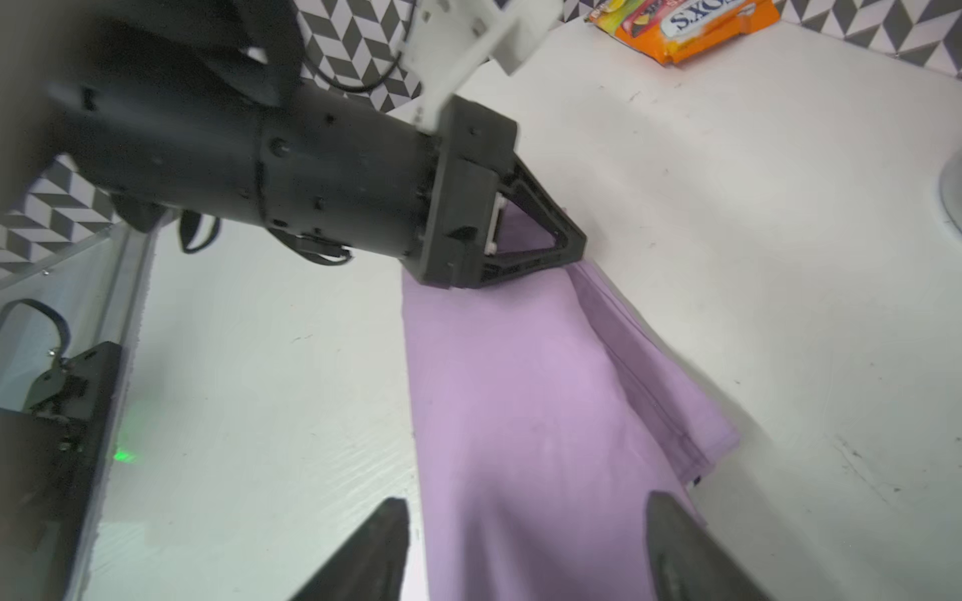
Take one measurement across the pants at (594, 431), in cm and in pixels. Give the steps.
Physical size ≈ 15.0 cm
Opposite edges: (415, 443), (730, 423)
Size in pixels = √((730 - 415)² + (443 - 423)²) = 316 px
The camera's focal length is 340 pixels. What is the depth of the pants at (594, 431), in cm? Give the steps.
Depth = focal length · physical size / size in pixels = 340 · 15.0 / 316 = 16.1 cm
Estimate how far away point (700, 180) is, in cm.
25.5
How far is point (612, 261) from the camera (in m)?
0.233
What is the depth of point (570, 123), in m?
0.317
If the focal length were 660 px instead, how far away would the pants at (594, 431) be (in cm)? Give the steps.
Depth = focal length · physical size / size in pixels = 660 · 15.0 / 316 = 31.3 cm
